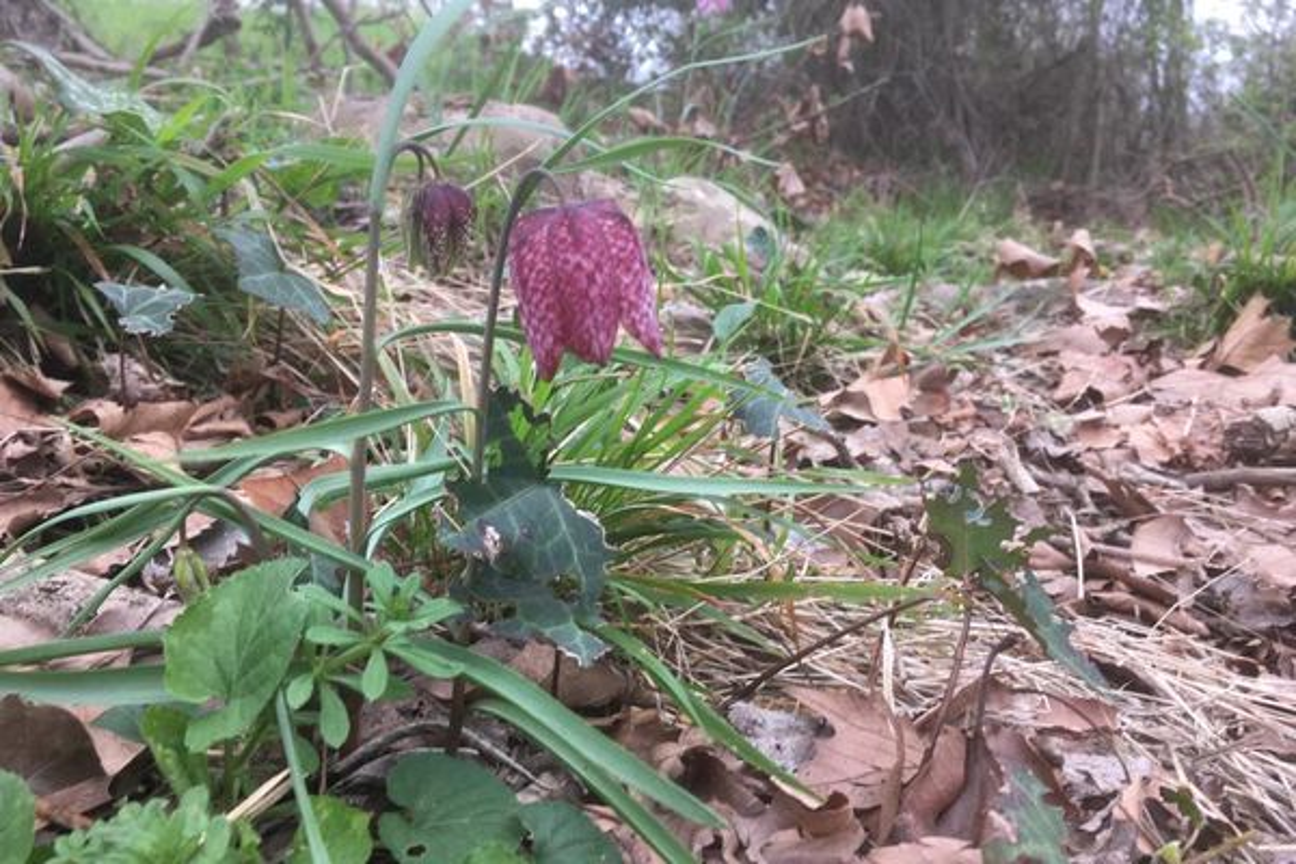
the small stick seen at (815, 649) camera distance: 46.6 cm.
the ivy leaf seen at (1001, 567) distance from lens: 44.1 cm.
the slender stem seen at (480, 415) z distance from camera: 42.9 cm.
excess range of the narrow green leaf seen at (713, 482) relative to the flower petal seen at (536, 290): 7.3 cm.
